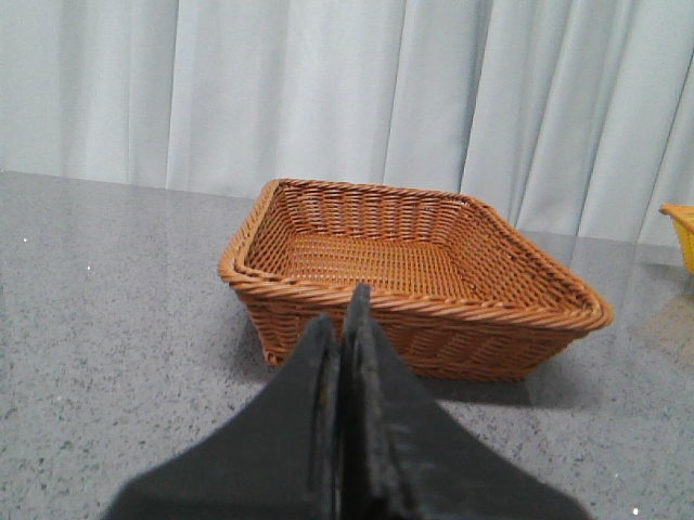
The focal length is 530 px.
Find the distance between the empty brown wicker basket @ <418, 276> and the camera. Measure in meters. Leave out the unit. 0.503
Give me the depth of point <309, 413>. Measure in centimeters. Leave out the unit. 7.6
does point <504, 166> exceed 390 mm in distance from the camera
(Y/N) Y
